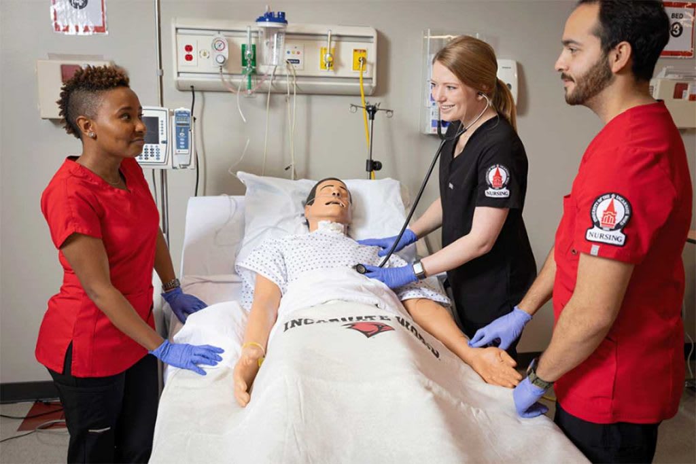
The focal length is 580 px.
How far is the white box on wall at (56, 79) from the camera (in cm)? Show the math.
Edge pixels: (36, 64), (109, 64)
Actual size ≈ 29.3 cm
Size in pixels = 109 - 36 = 73 px
Depth = focal length * actual size / size in pixels = 580 * 29.3 / 73 = 232.8 cm
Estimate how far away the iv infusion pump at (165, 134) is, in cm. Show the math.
Edge pixels: (165, 107), (165, 169)
Actual size ≈ 21.9 cm
Size in pixels = 169 - 107 = 62 px
Depth = focal length * actual size / size in pixels = 580 * 21.9 / 62 = 204.9 cm
